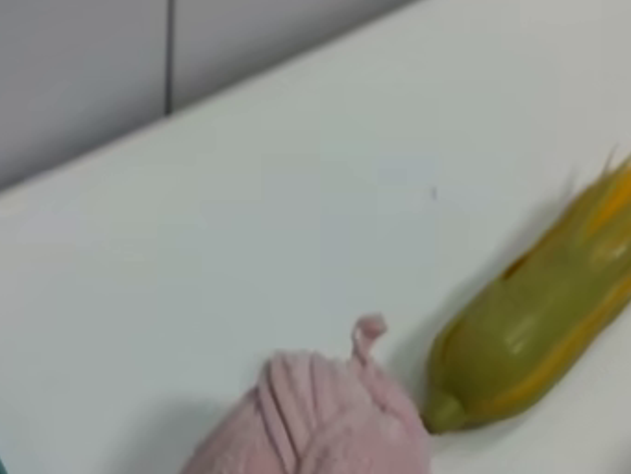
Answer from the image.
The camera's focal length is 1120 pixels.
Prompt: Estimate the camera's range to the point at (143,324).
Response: The point at (143,324) sits about 451 millimetres away.

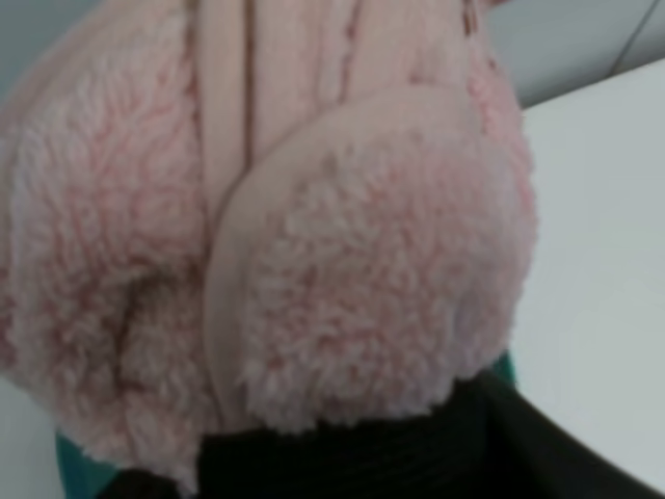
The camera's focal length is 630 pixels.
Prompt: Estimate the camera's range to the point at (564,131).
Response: The point at (564,131) sits about 348 millimetres away.

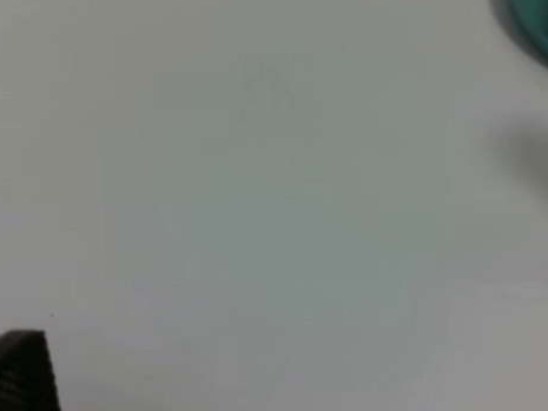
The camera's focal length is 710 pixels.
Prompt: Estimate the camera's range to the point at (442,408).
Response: The point at (442,408) sits about 338 millimetres away.

